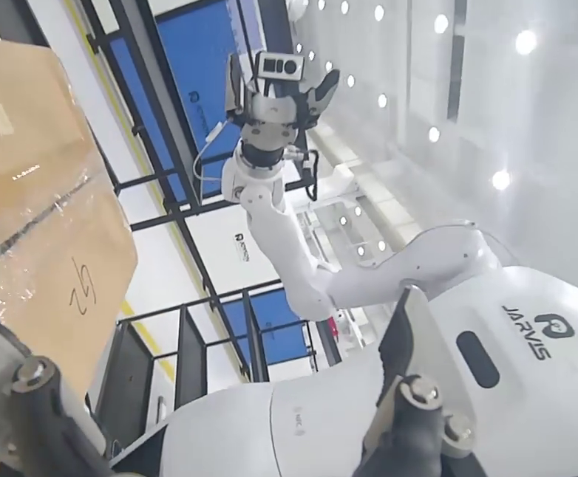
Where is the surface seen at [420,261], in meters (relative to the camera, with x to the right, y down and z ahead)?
(0.201, 0.036, 0.579)

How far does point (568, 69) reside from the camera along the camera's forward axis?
424.3 centimetres

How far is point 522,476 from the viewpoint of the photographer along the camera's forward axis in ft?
1.08

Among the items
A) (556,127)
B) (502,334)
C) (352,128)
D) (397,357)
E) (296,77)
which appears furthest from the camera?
(352,128)

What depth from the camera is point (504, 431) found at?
34.5 centimetres

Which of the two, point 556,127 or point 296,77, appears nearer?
point 296,77

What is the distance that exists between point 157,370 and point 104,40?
7.712 ft

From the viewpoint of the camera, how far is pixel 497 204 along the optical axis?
5.08 m

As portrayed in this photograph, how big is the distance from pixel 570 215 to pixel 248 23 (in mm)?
4029

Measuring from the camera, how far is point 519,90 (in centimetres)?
471.0

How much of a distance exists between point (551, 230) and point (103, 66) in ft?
16.37

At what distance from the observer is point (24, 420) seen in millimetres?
58

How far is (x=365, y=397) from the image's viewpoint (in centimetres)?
44.9

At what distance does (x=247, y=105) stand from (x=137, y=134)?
9.443 feet

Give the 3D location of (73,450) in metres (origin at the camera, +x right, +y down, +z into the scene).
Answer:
(-0.041, 0.040, 0.058)

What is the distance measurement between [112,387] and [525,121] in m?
5.27

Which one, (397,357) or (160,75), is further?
(160,75)

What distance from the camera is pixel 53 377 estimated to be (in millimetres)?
66

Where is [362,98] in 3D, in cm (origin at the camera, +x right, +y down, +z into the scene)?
(114.1, -220.1, 605.1)

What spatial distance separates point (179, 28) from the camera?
253.9 cm

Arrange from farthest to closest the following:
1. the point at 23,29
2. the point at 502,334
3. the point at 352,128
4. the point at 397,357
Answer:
1. the point at 352,128
2. the point at 23,29
3. the point at 502,334
4. the point at 397,357

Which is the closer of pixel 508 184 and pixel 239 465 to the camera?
pixel 239 465

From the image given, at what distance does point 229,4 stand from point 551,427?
292.4 cm
